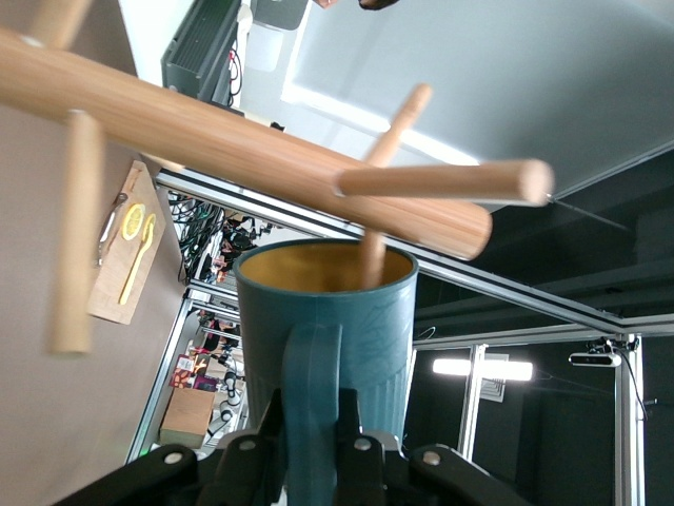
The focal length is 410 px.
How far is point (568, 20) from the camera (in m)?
2.047
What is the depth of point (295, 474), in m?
0.126
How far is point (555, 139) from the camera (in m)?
2.915
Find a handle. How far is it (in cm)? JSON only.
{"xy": [310, 387], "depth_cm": 12.1}
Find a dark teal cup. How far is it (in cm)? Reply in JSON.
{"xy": [319, 336], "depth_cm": 13.0}
